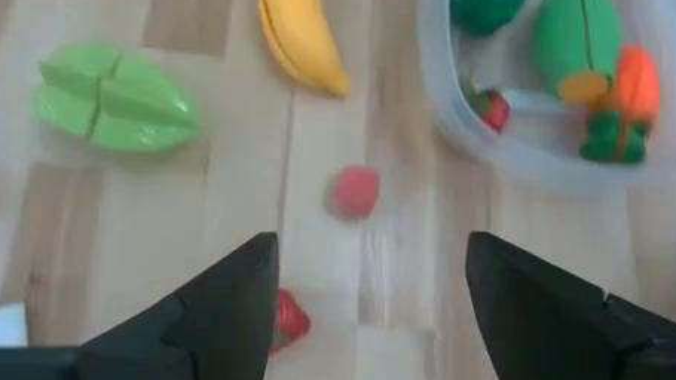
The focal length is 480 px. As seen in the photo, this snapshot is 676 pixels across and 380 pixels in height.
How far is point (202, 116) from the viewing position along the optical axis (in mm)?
270

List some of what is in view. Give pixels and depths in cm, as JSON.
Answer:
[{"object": "tiny red berry", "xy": [492, 110], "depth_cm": 26.6}, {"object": "orange carrot", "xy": [636, 86], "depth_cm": 28.2}]

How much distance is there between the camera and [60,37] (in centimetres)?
26.3

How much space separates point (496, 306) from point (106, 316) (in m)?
0.21

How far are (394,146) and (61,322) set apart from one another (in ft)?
0.65

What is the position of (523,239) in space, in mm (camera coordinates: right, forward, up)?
(111, 293, -30)

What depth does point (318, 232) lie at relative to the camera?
0.27 meters

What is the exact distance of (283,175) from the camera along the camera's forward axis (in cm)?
27.2

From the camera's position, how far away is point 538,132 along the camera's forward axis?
0.31m

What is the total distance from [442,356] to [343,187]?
0.351 feet

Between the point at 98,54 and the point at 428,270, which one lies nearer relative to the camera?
the point at 98,54

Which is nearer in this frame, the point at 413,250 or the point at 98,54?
the point at 98,54

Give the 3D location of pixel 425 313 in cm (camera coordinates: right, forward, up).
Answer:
(4.8, 27.1, -6.8)

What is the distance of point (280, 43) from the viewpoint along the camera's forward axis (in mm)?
267

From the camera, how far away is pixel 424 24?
0.27m

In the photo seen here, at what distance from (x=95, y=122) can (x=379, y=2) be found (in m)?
0.19

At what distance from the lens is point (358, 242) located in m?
0.27

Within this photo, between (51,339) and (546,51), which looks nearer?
(51,339)
